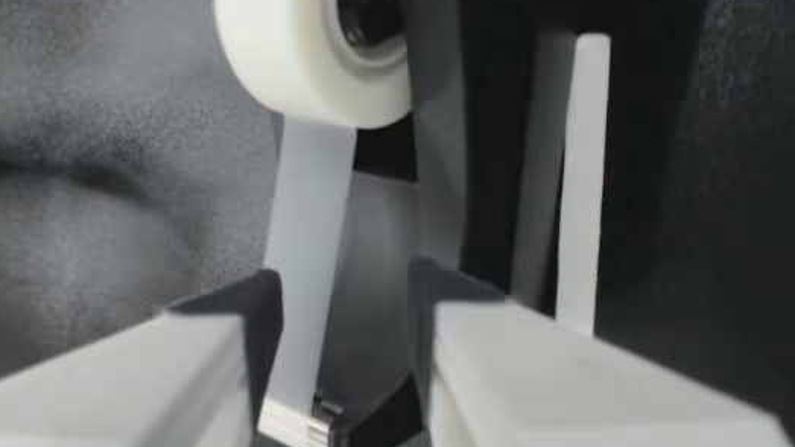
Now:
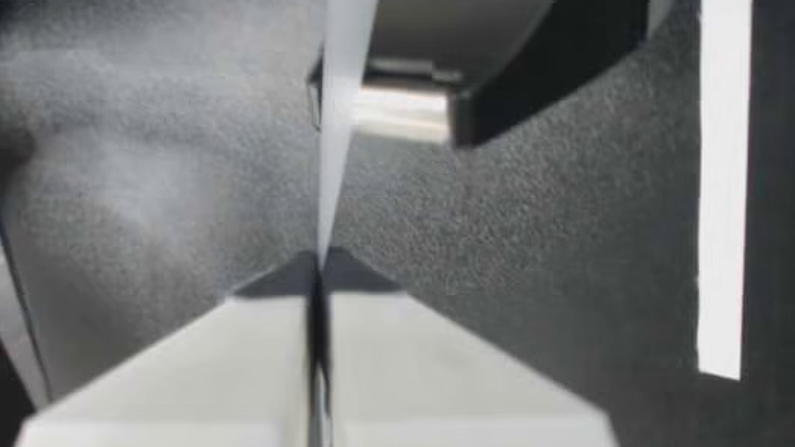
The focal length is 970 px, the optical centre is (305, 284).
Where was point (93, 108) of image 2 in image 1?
[53, 272]
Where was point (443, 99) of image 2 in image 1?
[323, 435]
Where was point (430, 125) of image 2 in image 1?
out of view
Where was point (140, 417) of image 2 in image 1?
on the gripper
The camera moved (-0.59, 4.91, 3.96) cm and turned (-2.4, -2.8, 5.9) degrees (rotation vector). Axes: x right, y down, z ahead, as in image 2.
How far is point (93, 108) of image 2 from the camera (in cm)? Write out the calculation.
In image 1: (53, 272)
Lens distortion: small
With the camera's turn undone = (53, 272) rotated by (2.4, 2.8, -5.9) degrees = (101, 255)
Parallax in y = 255 - 108 = 147 px
Pixels from centre = 255 - 284 = -29 px
Depth = (focal length * move down - pixels from centre * move ahead) / parallax = (970 * 4.91 - (-29) * 3.96) / 147 = (4762.7 - (-114.84)) / 147 = 4877.54 / 147 = 33.2 cm
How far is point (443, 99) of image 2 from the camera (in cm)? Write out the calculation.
In image 1: (323, 435)
Lens distortion: small
With the camera's turn undone = (323, 435) rotated by (2.4, 2.8, -5.9) degrees = (384, 389)
Parallax in y = 389 - 99 = 290 px
Pixels from centre = 389 - 284 = 105 px
Depth = (focal length * move down - pixels from centre * move ahead) / parallax = (970 * 4.91 - 105 * 3.96) / 290 = (4762.7 - 415.8) / 290 = 4346.9 / 290 = 15.0 cm
